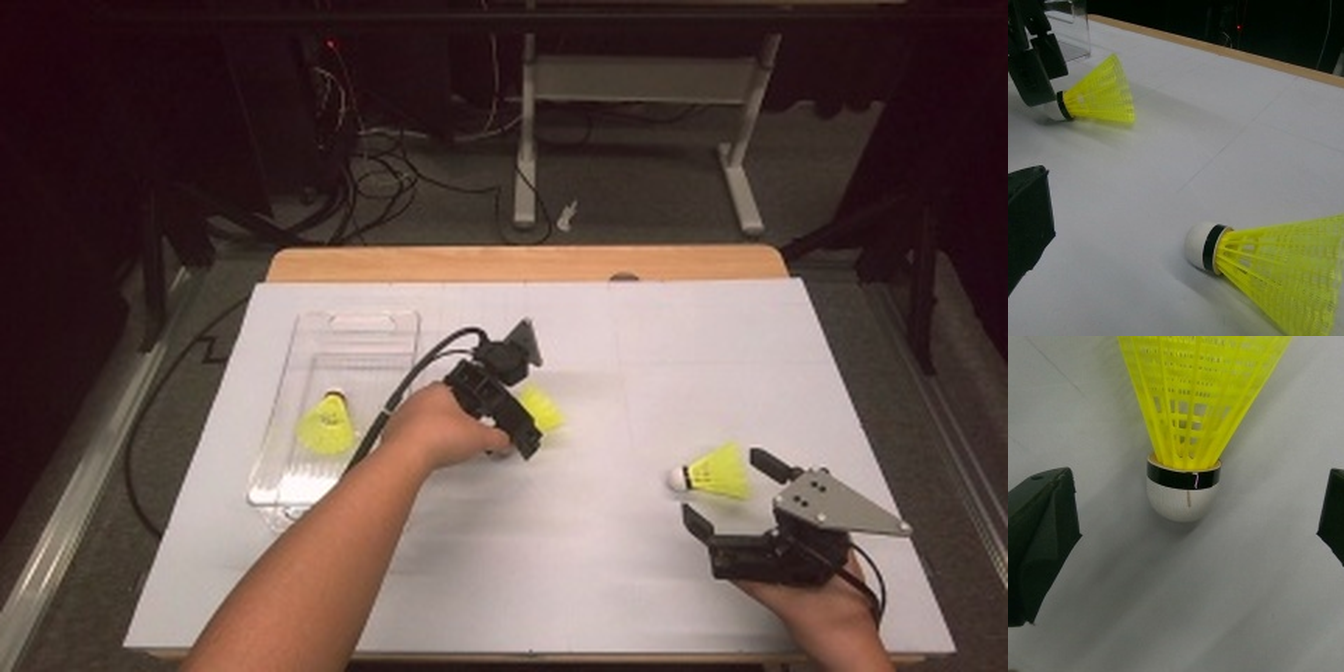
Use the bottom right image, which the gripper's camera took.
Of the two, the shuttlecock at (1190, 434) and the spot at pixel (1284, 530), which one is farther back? spot at pixel (1284, 530)
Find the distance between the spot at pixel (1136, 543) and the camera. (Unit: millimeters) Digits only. 127
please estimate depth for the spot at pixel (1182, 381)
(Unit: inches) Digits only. 3.4
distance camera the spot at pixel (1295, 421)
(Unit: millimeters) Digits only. 128
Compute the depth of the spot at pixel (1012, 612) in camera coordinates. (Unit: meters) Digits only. 0.068
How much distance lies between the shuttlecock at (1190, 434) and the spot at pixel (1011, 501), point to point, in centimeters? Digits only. 5.3
